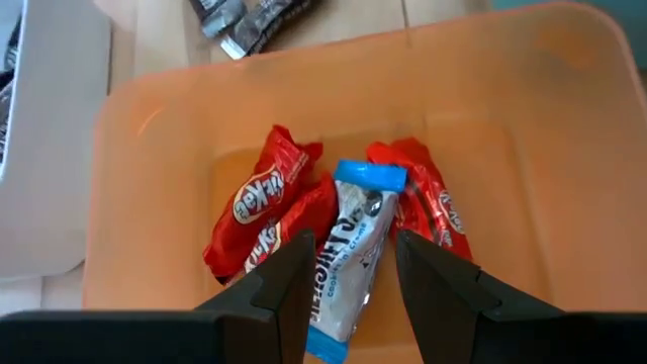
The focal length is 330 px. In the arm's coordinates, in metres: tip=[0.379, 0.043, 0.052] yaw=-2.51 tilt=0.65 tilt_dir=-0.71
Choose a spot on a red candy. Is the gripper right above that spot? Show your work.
Red candy: at (261, 201)
Spot straight below the gripper: (363, 249)
Error right in the picture ≈ -0.046 m
Error up in the picture ≈ 0.022 m
Picture right, in the arm's axes = (cos(yaw), sin(yaw)) = (cos(-2.51), sin(-2.51)) = (-0.807, -0.590)
Picture up, in the arm's axes = (-sin(yaw), cos(yaw)) = (0.590, -0.807)
Move = error right * picture right + error up * picture up = -0.046 * (-0.807, -0.590) + 0.022 * (0.590, -0.807) = (0.050, 0.009) m
Target = tip + move = (0.379, 0.043) + (0.050, 0.009) = (0.429, 0.052) m
Distance to move = sqrt(0.050^2 + 0.009^2) = 0.051 m
Lined up (within 0.02 m)? 0.051 >= 0.02, so no
